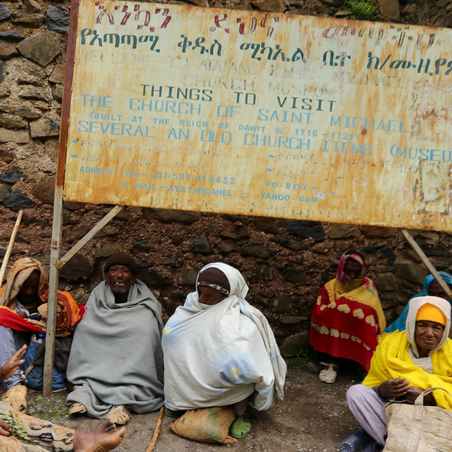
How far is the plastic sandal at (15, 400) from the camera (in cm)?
289.1
